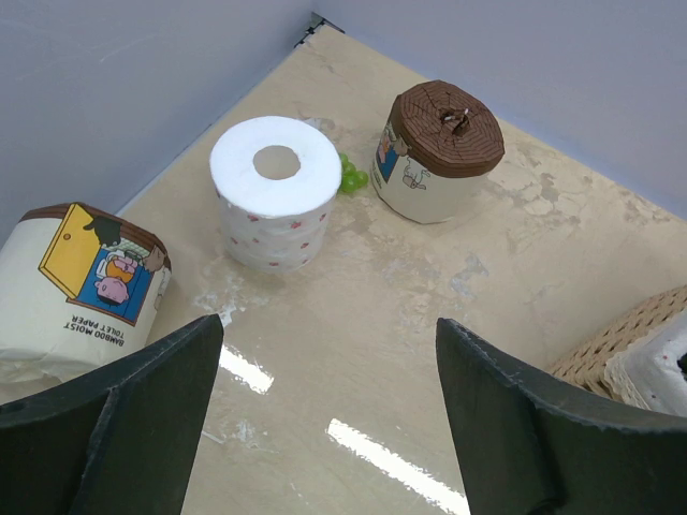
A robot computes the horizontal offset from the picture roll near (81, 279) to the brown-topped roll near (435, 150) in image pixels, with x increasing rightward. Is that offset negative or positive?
Positive
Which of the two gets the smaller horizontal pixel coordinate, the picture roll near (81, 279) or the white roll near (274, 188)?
The picture roll
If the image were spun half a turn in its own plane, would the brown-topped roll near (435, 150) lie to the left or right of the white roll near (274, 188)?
Left
